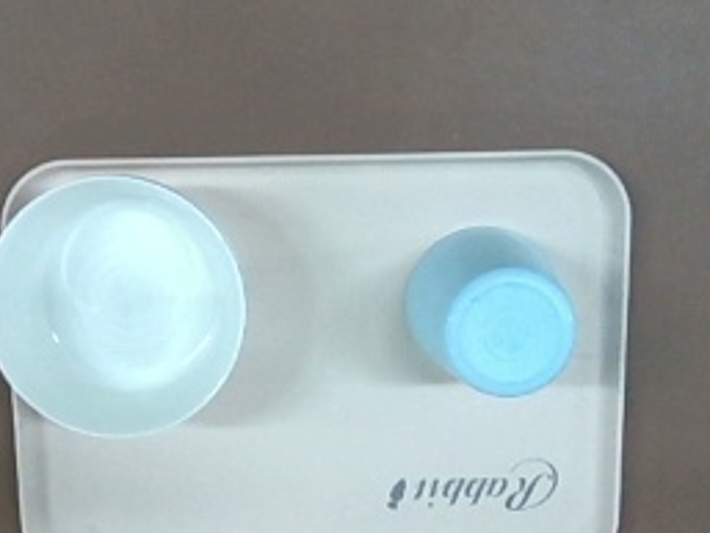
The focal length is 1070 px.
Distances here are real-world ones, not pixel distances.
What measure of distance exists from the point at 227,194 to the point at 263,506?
0.530 feet

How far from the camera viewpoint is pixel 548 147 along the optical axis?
0.532 m

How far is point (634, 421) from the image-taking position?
1.810 ft

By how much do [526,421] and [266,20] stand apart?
0.236 metres

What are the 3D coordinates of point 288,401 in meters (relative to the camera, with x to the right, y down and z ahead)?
(-0.034, 0.069, 0.541)

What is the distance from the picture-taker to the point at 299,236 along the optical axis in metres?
0.530

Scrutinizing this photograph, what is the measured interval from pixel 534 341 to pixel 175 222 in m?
0.173

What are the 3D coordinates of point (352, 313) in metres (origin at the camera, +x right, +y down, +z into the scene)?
(-0.002, 0.024, 0.537)

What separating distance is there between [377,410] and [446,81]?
0.543 ft

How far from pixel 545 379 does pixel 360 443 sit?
0.123 metres

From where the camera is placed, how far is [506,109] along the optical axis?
1.734 feet

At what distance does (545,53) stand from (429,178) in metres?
0.080

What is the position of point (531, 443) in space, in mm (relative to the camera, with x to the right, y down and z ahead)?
(89, 90, 549)

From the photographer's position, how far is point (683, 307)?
1.790 ft

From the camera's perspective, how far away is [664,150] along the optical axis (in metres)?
0.535

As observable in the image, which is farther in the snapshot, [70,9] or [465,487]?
[465,487]

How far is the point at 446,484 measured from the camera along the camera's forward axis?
0.550 metres

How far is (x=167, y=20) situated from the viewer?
0.514 meters

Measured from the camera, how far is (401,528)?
55.2 centimetres
